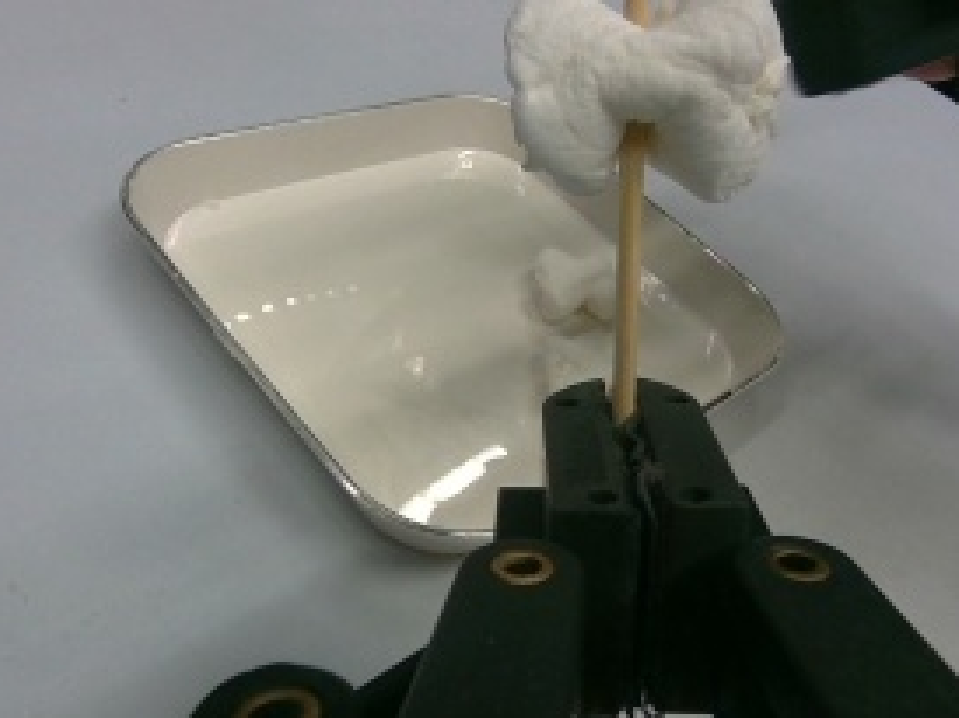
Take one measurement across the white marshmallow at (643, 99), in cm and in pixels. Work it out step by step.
Actual size ≈ 3.9 cm
Edges: (512, 99), (778, 99)
Size in the image = 778 - 512 = 266 px
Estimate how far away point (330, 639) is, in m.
0.152
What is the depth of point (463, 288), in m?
0.230
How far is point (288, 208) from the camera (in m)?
0.231
